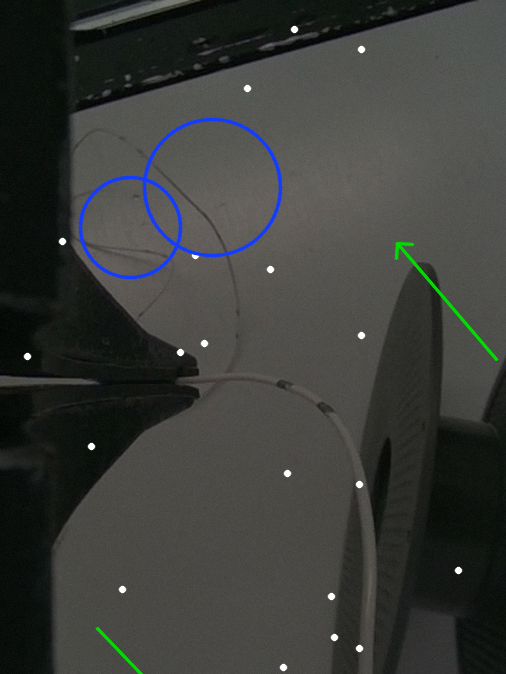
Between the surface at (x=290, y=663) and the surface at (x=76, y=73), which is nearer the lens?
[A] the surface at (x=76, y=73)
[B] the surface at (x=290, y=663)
B
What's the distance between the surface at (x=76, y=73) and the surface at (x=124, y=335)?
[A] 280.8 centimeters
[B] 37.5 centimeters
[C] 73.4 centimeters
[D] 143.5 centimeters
B
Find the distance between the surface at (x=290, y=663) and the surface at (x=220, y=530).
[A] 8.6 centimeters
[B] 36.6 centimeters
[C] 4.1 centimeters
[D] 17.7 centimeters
A
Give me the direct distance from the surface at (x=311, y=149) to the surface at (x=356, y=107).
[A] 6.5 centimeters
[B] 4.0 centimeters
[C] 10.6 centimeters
B
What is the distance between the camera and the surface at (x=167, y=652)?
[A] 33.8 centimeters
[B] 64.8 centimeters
A
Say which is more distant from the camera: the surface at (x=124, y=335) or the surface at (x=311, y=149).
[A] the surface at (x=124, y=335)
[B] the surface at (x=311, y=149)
B
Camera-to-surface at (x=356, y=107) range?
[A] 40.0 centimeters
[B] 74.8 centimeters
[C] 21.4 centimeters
A
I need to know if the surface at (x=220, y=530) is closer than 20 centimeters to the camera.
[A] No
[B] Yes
A
